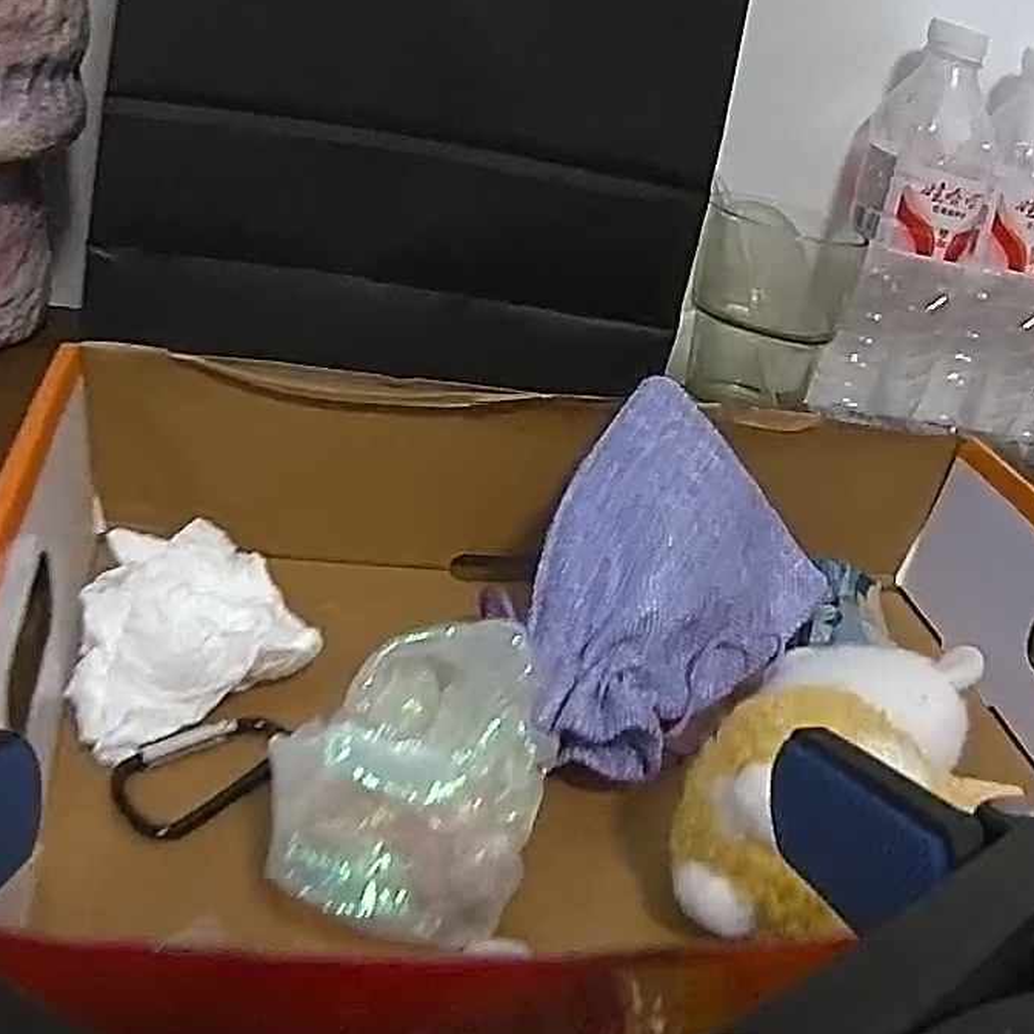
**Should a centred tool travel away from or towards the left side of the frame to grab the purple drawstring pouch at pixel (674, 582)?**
away from

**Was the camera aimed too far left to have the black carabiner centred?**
no

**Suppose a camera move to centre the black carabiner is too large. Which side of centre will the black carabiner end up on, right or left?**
right

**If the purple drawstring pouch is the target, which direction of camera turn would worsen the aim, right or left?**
left

